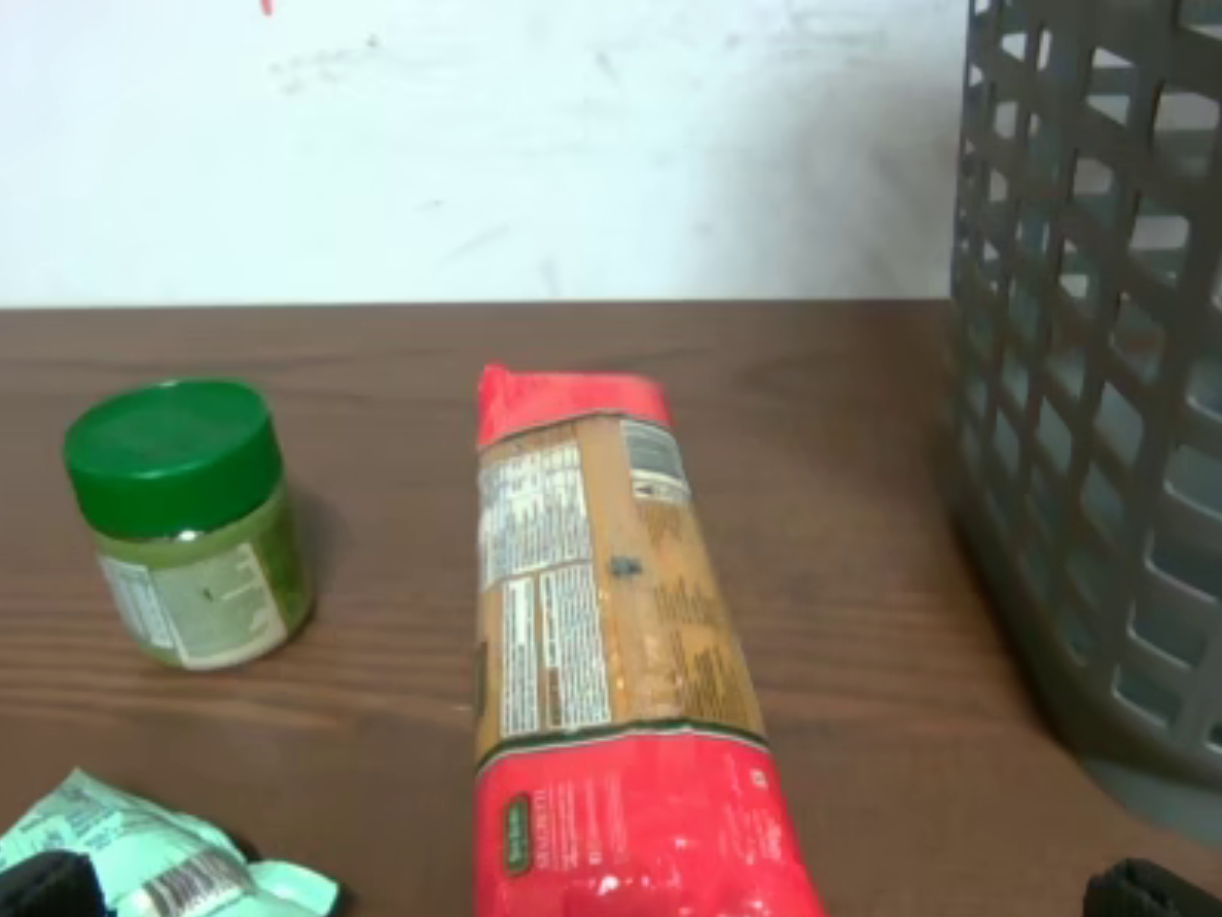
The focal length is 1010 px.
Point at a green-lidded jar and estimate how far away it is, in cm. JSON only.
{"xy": [174, 449], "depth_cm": 31.8}
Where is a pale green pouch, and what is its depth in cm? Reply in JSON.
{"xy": [208, 909], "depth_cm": 24.0}
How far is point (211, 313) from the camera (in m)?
0.614
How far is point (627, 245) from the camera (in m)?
0.593
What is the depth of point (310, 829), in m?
0.299
